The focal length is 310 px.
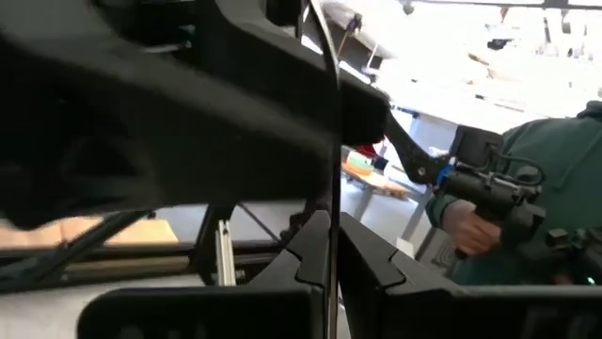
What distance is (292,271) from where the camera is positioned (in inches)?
2.51

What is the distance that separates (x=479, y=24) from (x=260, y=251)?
157.77 inches

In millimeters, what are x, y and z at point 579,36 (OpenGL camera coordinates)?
(2831, 1388, -3091)

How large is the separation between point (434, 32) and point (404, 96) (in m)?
0.888

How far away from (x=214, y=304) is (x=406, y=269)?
4.4 centimetres

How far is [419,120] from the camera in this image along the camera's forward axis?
4.227 m

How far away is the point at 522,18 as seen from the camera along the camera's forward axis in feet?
10.350

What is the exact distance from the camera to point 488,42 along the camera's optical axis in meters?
3.624

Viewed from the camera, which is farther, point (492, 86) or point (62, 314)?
point (492, 86)

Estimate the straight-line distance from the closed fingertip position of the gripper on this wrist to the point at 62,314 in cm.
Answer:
42.3

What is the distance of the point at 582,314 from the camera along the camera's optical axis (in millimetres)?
35

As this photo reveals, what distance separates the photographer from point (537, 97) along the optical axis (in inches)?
146.44

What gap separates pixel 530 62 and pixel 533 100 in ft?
1.500

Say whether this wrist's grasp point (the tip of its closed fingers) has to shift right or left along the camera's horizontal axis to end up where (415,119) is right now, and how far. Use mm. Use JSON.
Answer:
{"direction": "right", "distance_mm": 1559}

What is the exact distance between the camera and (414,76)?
4410mm

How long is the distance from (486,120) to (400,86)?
4.035 feet

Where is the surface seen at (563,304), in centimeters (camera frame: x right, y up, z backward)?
(3.0, -1.5, -3.5)

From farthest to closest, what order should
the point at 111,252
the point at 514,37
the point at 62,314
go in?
1. the point at 514,37
2. the point at 111,252
3. the point at 62,314

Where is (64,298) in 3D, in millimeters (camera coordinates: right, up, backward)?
(-305, -162, -383)

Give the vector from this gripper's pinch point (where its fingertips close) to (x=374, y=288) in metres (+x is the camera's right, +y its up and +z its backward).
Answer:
(0.005, -0.005, 0.047)

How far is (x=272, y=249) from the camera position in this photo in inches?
23.93

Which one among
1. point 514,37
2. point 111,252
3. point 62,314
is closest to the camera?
point 62,314

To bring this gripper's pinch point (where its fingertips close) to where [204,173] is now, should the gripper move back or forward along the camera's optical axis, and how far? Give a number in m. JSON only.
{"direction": "back", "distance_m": 0.030}

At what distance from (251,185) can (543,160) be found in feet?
2.305

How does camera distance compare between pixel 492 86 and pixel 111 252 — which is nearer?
pixel 111 252

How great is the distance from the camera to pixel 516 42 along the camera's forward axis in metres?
3.498

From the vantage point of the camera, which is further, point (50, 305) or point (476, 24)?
point (476, 24)
